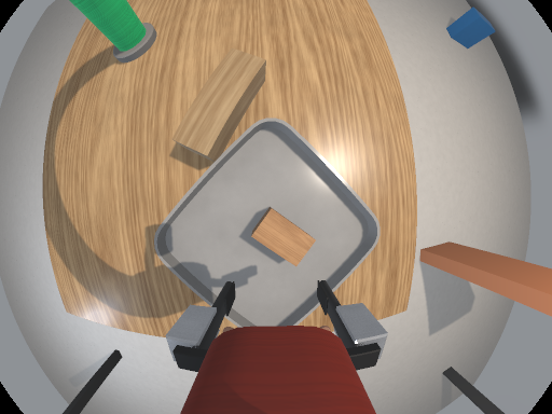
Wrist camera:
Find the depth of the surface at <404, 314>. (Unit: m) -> roughly 1.223 m
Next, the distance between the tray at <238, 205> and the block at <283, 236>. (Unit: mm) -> roughly 74 mm
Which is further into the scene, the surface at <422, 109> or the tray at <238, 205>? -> the surface at <422, 109>
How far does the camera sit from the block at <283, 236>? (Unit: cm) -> roughly 22.5 cm
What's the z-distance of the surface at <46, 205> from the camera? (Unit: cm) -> roughly 22.8 cm
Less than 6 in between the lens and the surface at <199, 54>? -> no
